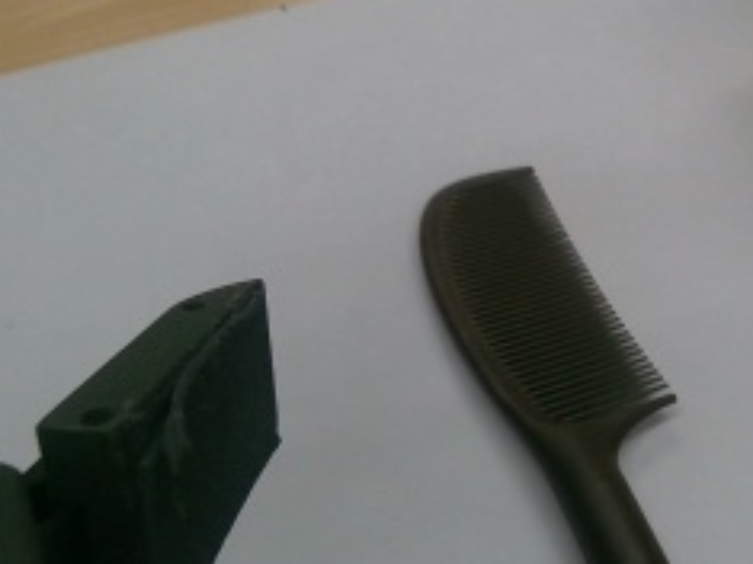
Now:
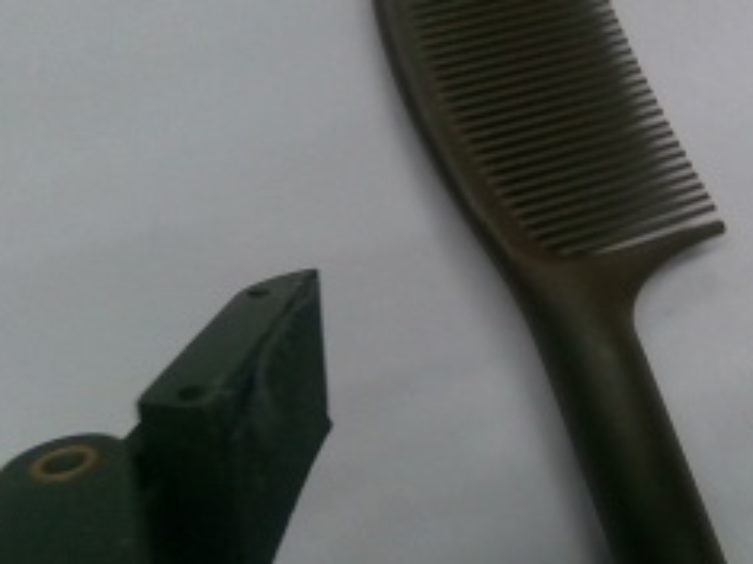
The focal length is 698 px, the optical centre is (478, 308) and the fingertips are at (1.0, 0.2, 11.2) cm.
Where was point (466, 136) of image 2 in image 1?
[490, 343]
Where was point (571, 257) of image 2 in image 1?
[571, 423]
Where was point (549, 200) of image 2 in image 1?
[553, 385]
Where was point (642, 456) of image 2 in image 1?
[636, 561]
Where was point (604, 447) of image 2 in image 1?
[606, 549]
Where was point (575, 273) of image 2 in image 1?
[573, 432]
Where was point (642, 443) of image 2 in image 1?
[636, 549]
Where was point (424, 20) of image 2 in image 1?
[457, 271]
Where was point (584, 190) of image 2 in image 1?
[577, 378]
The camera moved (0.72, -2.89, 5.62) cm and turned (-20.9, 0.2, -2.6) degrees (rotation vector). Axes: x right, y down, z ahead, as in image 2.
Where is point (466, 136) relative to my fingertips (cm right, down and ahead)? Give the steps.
Match in image 1: (490, 343)
Lens distortion: small
With the camera's turn undone = (490, 343) rotated by (20.9, -0.2, 2.6) degrees = (492, 81)
Parallax in y = 81 - 136 = -55 px
Pixels from centre = 81 - 308 = -227 px
Depth = (focal length * move down - pixels from centre * move ahead) / parallax = (698 * (-2.89) - (-227) * 5.62) / (-55) = (-2017.22 - (-1275.74)) / (-55) = -741.48 / (-55) = 13.5 cm
Right of the camera = (x - centre x) * depth / focal length = (466 - 478) * 13.5 / 698 = -0.2 cm
Down from the camera = (y - centre y) * depth / focal length = (136 - 308) * 13.5 / 698 = -3.3 cm
From the fingertips = (right, down, depth) - fingertips = (-0.2, -3.3, 13.5) - (1.0, 0.2, 11.2) = (-1.2, -3.5, 2.3) cm
Between the fingers? no
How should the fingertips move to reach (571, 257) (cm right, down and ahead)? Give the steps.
Match in image 1: (571, 423)
Lens distortion: small
With the camera's turn undone = (571, 423) rotated by (20.9, -0.2, 2.6) degrees = (570, 170)
Parallax in y = 170 - 257 = -87 px
Pixels from centre = 170 - 308 = -138 px
Depth = (focal length * move down - pixels from centre * move ahead) / parallax = (698 * (-2.89) - (-138) * 5.62) / (-87) = (-2017.22 - (-775.56)) / (-87) = -1241.66 / (-87) = 14.3 cm
Right of the camera = (x - centre x) * depth / focal length = (571 - 478) * 14.3 / 698 = 1.9 cm
Down from the camera = (y - centre y) * depth / focal length = (257 - 308) * 14.3 / 698 = -1.0 cm
From the fingertips = (right, down, depth) - fingertips = (1.9, -1.0, 14.3) - (1.0, 0.2, 11.2) = (0.9, -1.2, 3.1) cm
Between the fingers? no
